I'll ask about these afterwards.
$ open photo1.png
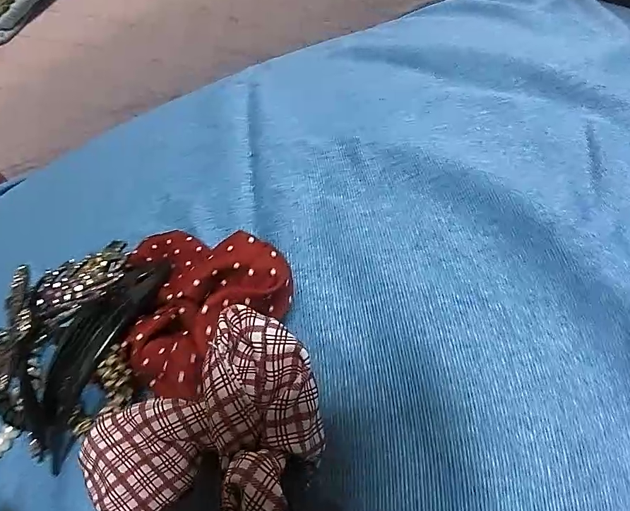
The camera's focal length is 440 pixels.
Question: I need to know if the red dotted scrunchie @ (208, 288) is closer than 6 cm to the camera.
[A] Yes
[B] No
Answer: B

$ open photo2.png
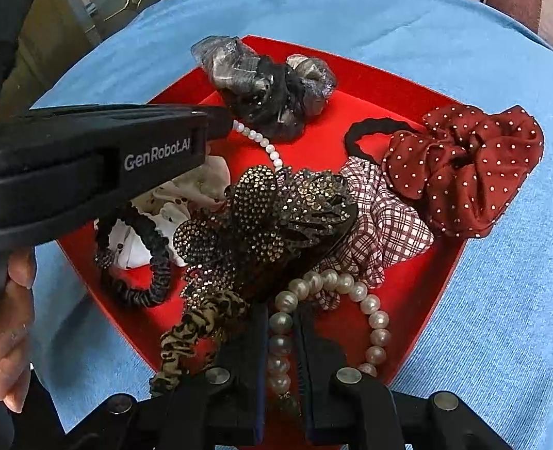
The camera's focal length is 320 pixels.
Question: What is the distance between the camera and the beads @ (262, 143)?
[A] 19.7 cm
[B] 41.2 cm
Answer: A

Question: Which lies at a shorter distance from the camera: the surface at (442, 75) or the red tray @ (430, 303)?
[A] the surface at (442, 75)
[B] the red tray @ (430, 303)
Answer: B

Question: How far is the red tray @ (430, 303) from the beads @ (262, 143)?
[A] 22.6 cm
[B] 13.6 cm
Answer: B

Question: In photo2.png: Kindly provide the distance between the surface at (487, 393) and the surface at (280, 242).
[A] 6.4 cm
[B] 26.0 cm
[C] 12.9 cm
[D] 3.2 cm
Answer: C

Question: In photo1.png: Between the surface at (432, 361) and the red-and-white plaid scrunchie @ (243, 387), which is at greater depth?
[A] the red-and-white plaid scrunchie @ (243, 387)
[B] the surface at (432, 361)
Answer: B

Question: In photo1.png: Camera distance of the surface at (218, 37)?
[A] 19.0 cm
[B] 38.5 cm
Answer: B

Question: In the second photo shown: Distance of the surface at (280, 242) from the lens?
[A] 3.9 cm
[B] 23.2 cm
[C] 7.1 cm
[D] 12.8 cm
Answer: D

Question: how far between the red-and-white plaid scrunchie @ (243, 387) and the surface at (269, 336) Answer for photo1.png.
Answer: 1.5 cm

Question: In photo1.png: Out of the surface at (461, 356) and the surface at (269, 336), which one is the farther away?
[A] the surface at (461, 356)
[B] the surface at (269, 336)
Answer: A

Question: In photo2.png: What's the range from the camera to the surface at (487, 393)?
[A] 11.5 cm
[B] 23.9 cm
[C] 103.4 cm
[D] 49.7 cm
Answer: A

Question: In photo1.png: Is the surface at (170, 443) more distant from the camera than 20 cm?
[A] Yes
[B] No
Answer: B

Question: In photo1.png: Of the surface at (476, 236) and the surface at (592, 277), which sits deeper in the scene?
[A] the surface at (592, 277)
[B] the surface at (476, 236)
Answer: B

